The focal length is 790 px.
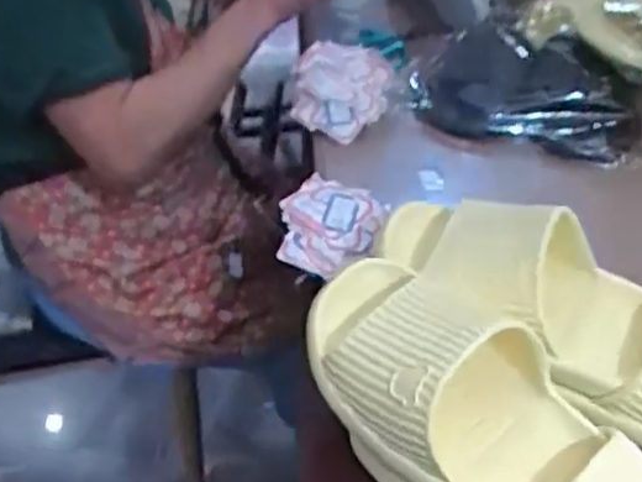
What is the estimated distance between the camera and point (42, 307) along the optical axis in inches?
40.55

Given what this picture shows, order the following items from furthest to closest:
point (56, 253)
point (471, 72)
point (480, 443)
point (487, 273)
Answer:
point (56, 253) → point (471, 72) → point (487, 273) → point (480, 443)

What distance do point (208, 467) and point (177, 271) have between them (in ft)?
2.060

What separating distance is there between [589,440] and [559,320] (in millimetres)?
130

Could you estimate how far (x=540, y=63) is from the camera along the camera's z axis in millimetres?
826

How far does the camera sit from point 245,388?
143.6cm

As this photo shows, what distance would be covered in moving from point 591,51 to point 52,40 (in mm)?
554

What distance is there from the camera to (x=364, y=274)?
1.728ft

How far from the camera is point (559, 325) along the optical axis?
0.550 meters

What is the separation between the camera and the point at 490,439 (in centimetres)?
43.9

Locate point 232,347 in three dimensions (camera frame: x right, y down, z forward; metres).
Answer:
(-0.106, 0.129, 0.977)

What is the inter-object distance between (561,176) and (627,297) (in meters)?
0.275

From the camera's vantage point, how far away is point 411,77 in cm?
84.8

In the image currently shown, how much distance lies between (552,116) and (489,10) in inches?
14.50

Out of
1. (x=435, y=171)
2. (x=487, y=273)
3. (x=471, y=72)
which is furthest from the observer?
(x=471, y=72)

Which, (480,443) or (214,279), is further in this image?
(214,279)

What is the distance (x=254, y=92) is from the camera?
1.713 metres

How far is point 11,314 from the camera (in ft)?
3.667

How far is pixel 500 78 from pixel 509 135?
0.078m

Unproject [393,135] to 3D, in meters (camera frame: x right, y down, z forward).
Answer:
(0.077, -0.112, 0.833)

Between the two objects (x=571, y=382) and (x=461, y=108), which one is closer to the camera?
(x=571, y=382)

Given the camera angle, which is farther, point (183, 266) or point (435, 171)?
point (183, 266)

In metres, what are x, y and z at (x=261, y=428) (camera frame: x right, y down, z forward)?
(-0.109, 0.346, 1.494)
